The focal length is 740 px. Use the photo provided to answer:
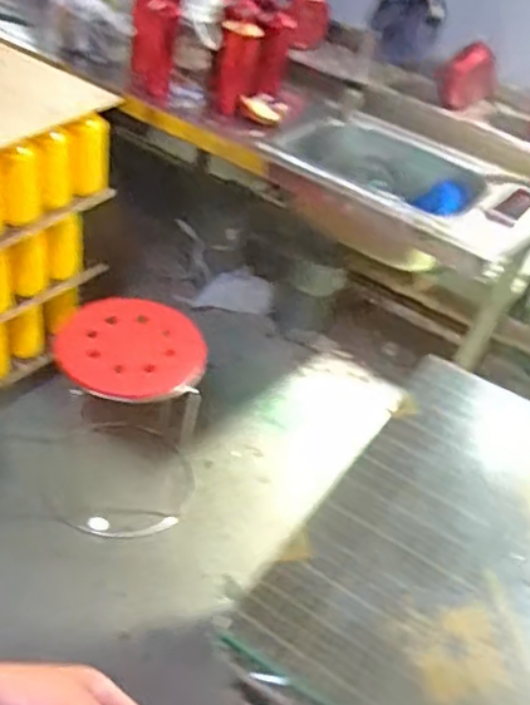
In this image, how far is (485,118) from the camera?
6.511 ft

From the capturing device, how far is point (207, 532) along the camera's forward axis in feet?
5.673

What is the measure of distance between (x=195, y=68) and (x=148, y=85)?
0.123 meters

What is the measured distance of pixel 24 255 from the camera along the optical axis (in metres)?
1.611

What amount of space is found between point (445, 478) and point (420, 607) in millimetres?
218

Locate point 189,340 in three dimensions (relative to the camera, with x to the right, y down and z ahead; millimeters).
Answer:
(-161, -19, 1544)

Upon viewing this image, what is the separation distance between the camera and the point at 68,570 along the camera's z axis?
5.180 ft

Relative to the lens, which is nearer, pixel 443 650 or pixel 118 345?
pixel 443 650

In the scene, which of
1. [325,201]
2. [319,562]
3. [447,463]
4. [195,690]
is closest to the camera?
[319,562]

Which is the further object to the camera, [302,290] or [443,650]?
[302,290]

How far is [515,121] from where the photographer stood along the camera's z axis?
1.972 meters

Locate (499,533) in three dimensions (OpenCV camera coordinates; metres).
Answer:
(0.302, 0.240, 0.975)

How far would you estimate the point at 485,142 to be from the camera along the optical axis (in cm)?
186.9

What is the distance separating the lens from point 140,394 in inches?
56.55

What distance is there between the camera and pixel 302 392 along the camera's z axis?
218.7 centimetres

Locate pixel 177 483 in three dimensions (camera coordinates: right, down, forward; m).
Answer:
(-0.219, 0.330, 1.805)

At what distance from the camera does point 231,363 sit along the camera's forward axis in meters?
2.271

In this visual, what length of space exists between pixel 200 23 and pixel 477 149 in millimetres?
693

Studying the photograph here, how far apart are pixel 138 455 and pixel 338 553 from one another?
1.038 m

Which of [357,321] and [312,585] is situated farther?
[357,321]

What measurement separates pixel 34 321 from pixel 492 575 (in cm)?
125.2

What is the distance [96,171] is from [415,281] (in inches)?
47.64

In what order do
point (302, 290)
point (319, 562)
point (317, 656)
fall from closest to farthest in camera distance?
point (317, 656) < point (319, 562) < point (302, 290)
